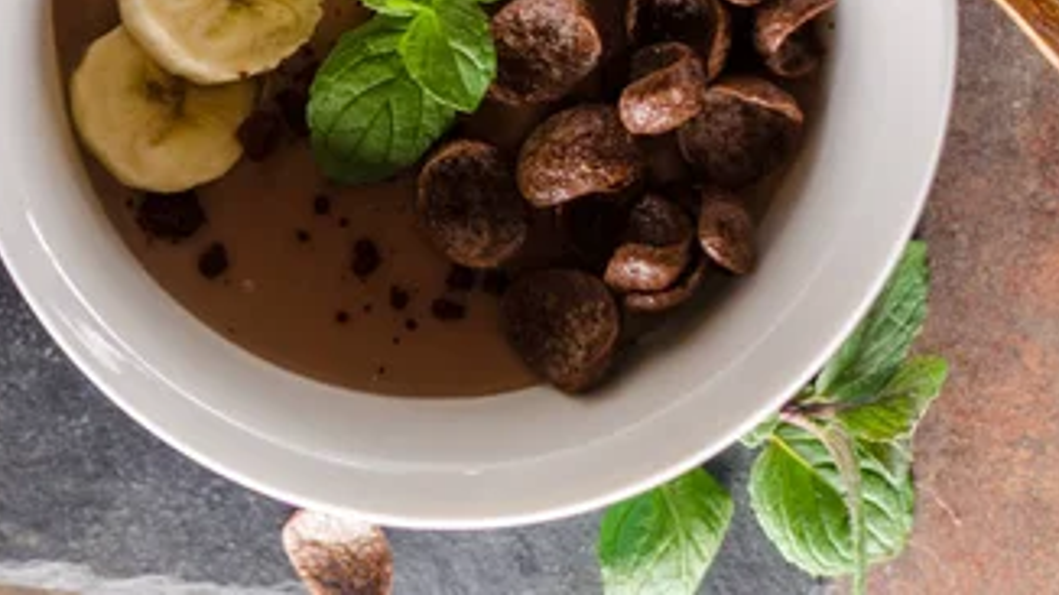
Longest side of the chocolate cereal flake at pixel (576, 157) — how long? Report lengths in cm.
1.8

I want to know how far the white ceramic bowl at pixel (527, 424) is from the chocolate cereal flake at pixel (576, 157). Report lengths in cm.
3.8

